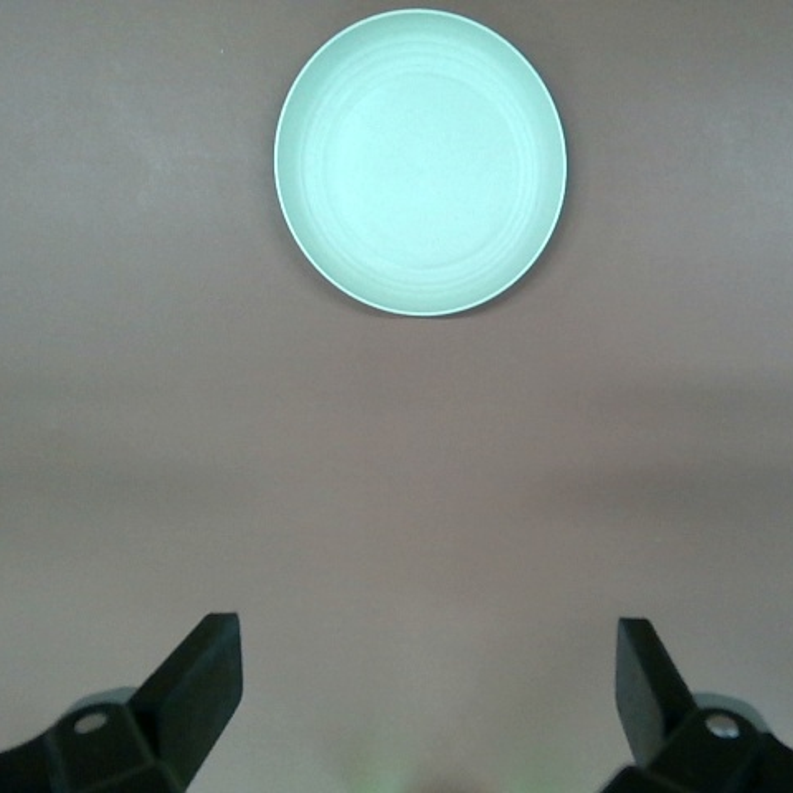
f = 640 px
### Along the gripper's forward direction, how far do the fingertips have left to the green plate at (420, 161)?
37.5 cm

### Should the TCP slide left or right to align with the green plate?
Left

